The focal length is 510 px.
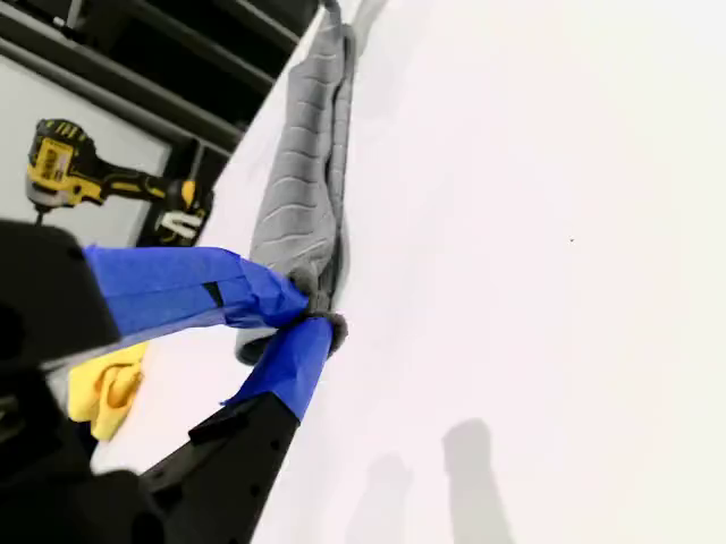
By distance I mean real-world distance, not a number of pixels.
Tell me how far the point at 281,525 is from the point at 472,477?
11.6 cm

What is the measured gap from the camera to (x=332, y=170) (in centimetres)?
33.6

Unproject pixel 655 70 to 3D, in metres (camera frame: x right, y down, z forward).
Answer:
(0.092, -0.064, 0.163)

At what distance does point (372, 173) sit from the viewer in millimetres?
302

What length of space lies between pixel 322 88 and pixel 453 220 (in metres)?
0.217

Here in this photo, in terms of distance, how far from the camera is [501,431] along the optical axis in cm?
16.1

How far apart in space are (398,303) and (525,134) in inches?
3.50

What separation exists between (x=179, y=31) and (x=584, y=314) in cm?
142.7

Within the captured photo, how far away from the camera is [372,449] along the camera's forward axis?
0.208 metres

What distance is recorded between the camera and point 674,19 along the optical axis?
16.4 cm

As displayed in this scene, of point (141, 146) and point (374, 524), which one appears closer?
point (374, 524)

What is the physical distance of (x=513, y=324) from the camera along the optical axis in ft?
0.568

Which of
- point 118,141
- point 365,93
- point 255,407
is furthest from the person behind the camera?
point 118,141

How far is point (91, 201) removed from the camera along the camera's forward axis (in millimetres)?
565

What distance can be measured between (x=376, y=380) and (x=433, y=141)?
0.403ft

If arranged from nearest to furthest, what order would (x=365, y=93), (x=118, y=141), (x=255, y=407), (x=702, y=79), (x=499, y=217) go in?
(x=255, y=407) → (x=702, y=79) → (x=499, y=217) → (x=365, y=93) → (x=118, y=141)

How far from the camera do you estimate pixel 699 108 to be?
147 mm

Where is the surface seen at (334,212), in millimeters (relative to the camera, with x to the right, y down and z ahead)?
(-20, -36, 312)

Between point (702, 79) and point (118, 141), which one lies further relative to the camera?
point (118, 141)

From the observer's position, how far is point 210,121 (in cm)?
128.8

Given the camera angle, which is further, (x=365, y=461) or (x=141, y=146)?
(x=141, y=146)

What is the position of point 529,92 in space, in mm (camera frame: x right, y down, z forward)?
(67, -73, 211)

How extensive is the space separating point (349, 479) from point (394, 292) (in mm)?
83
